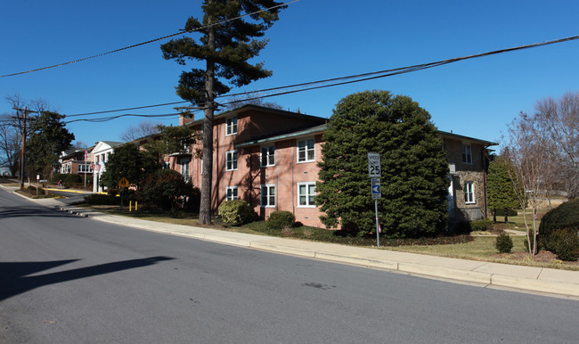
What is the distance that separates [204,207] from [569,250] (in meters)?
18.0

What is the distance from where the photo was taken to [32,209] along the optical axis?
29.7 metres

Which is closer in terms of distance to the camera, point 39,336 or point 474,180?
point 39,336

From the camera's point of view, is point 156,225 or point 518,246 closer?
point 518,246

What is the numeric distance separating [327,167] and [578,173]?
93.5 ft

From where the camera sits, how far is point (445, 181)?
15398 mm

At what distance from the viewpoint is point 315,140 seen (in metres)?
22.1

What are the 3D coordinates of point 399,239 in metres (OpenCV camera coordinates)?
(4.60, 2.81, 15.02)

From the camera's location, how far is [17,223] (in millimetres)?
19250

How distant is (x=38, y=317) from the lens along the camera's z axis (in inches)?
200

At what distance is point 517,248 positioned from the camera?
42.1 feet

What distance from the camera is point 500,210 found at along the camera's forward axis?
96.3ft

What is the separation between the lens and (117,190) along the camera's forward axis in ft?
125

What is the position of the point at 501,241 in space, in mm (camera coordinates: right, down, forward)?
(6377, 2108, 10828)

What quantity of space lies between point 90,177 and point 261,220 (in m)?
59.4

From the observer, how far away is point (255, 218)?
83.6ft

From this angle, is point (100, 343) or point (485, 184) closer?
point (100, 343)

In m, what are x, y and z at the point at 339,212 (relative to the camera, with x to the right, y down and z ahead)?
(2.17, 1.75, 15.48)

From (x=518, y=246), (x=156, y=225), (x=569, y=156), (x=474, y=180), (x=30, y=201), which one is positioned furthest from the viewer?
(x=30, y=201)

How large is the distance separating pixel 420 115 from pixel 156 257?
1181 cm

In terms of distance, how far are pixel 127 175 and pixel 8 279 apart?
2734cm

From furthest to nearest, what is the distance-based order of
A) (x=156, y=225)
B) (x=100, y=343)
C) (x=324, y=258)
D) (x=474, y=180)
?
(x=474, y=180)
(x=156, y=225)
(x=324, y=258)
(x=100, y=343)

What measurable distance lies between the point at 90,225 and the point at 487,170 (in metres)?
25.8
